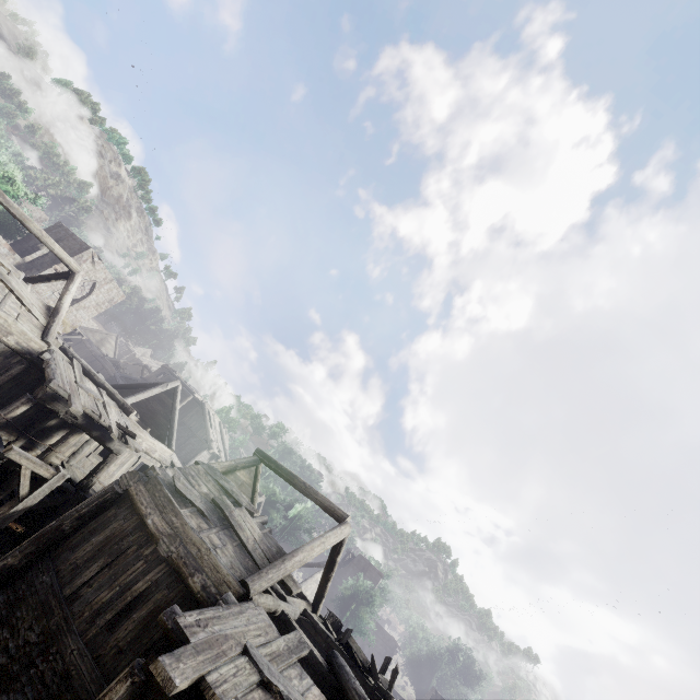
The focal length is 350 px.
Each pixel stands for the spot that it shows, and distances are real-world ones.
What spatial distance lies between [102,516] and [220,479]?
10.7 feet

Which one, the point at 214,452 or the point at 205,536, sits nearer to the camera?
the point at 205,536

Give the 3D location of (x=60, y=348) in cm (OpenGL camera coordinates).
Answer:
(-1409, 8, -1705)

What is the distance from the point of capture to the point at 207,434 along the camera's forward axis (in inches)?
1513

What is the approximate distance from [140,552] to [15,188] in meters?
37.0

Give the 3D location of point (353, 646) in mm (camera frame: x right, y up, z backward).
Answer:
(132, -10254, -12086)

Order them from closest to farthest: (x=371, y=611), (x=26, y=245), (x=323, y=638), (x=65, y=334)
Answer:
(x=323, y=638) → (x=26, y=245) → (x=65, y=334) → (x=371, y=611)

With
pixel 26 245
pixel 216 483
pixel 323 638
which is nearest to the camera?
pixel 216 483

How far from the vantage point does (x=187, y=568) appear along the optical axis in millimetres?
8344

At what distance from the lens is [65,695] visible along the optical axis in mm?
7133

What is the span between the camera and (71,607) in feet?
26.4

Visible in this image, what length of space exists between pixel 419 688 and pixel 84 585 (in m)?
57.0

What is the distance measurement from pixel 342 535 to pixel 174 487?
5.67 m

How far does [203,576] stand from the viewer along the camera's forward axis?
8.23 metres

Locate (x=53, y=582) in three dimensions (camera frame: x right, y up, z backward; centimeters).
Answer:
(-717, -561, -845)

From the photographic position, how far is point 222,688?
5.12m

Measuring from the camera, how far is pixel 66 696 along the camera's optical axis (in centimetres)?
712

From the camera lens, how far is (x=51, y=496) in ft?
46.4

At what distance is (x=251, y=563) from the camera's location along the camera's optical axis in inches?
360

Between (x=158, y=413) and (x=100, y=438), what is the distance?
8.25 meters

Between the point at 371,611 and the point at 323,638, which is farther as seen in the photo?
the point at 371,611

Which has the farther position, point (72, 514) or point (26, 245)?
point (26, 245)

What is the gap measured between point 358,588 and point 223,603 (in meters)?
38.2
